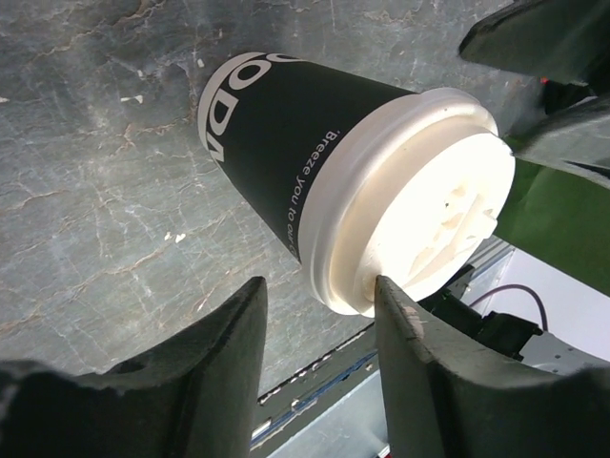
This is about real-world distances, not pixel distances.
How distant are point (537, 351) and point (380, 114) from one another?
0.451 meters

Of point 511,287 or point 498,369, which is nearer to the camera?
point 498,369

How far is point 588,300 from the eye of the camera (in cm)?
71.7

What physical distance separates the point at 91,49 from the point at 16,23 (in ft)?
0.076

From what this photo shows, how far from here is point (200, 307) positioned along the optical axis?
0.879 feet

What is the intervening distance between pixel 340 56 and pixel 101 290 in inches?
7.15

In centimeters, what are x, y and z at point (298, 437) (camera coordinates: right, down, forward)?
(-0.7, 24.9, 49.1)

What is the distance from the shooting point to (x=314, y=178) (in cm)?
12.9

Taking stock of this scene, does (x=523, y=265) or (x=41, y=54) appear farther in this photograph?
(x=523, y=265)

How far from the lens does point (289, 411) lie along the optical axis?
440mm

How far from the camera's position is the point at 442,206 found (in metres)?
0.139

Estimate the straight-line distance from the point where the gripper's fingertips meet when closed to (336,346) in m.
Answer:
0.317

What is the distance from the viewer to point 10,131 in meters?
0.152

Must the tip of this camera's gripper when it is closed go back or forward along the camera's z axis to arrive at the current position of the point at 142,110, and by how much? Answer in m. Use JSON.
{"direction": "forward", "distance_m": 0.030}

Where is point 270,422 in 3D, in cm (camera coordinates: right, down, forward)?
(-3.5, 19.8, 42.2)

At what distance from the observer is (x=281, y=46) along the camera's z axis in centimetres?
20.9

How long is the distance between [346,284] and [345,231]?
1.8 centimetres

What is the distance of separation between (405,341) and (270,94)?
4.32 inches

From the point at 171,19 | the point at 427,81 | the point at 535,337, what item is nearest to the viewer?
the point at 171,19

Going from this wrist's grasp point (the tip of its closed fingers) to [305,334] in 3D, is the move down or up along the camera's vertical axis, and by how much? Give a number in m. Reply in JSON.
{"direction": "down", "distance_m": 0.078}

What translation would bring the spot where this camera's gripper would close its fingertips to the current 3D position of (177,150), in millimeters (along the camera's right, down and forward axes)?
(-66, -57, 51)

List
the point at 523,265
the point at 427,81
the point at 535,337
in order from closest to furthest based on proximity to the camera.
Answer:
the point at 427,81
the point at 535,337
the point at 523,265

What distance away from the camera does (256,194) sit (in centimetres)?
15.9

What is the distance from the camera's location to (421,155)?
4.61 inches

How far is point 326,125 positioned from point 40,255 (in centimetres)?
13.8

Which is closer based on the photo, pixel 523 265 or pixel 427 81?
pixel 427 81

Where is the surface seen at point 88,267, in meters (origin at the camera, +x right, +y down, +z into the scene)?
(-0.103, 0.018, 0.201)
